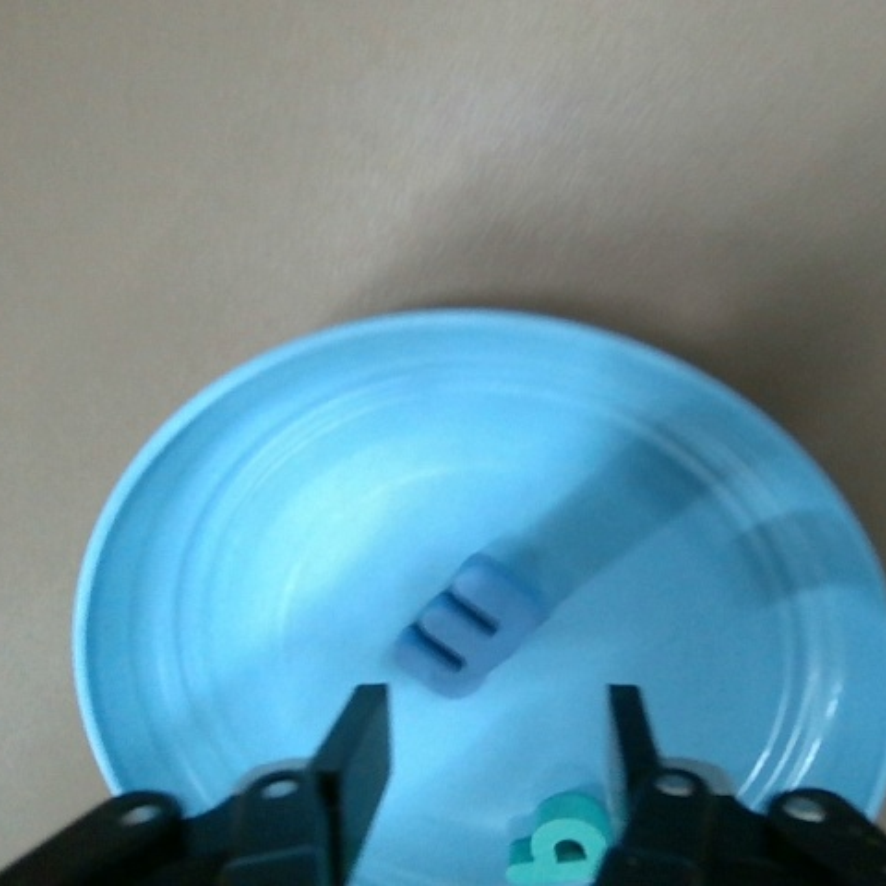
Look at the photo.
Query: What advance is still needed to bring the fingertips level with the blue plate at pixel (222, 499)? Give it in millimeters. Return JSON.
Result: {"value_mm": 13}
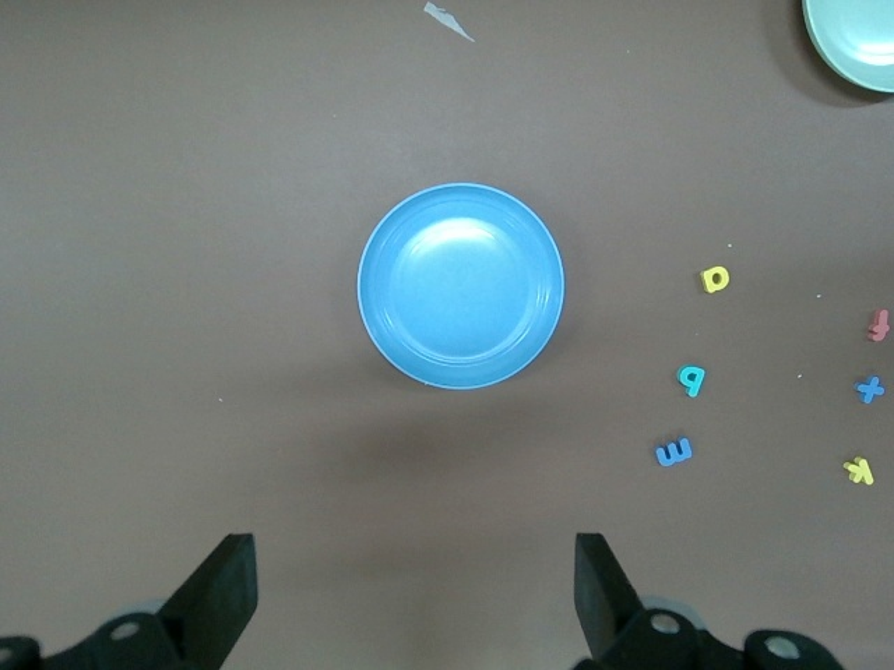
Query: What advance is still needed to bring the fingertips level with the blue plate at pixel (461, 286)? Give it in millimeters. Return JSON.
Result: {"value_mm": 380}
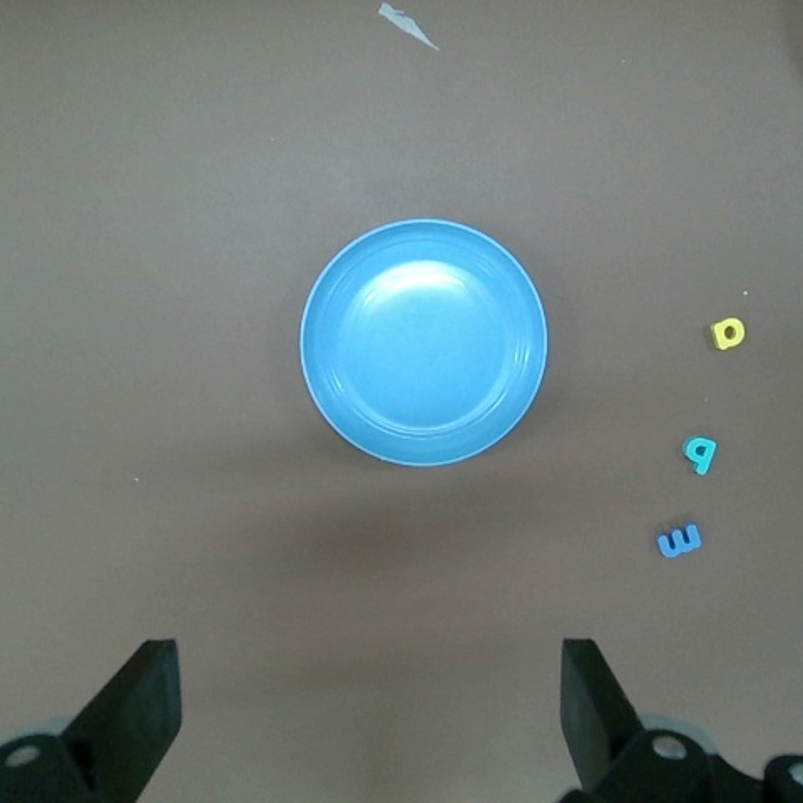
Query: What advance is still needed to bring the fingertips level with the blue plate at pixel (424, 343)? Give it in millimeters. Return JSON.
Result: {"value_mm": 381}
